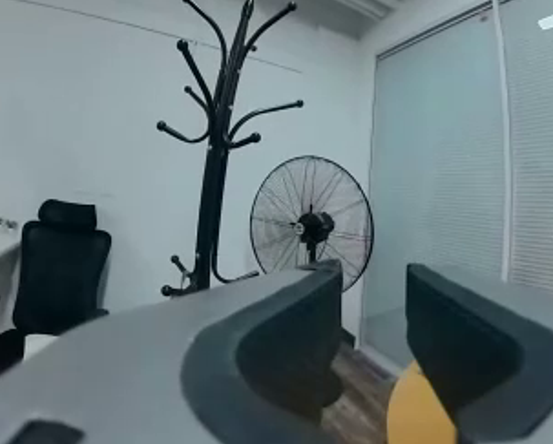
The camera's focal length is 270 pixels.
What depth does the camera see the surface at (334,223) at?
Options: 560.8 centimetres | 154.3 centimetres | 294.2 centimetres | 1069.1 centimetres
154.3 centimetres
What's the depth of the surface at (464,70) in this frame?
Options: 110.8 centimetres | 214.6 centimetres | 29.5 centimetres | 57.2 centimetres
110.8 centimetres
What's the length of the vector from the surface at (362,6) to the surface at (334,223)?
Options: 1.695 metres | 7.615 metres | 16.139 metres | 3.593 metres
1.695 metres
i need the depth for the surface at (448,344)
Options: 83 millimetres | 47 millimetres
83 millimetres
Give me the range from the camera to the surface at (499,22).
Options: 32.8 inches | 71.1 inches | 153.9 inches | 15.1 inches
32.8 inches
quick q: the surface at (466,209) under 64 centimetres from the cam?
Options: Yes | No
No
